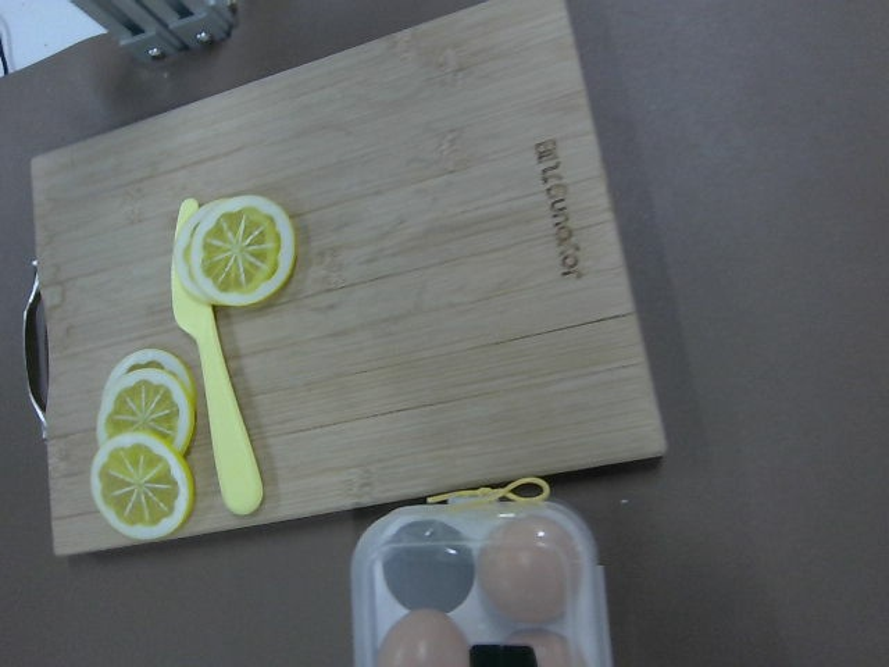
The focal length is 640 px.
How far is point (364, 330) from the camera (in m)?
0.327
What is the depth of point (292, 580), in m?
0.332
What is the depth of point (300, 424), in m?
0.329
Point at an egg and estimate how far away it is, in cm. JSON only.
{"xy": [424, 639], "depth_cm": 25.6}
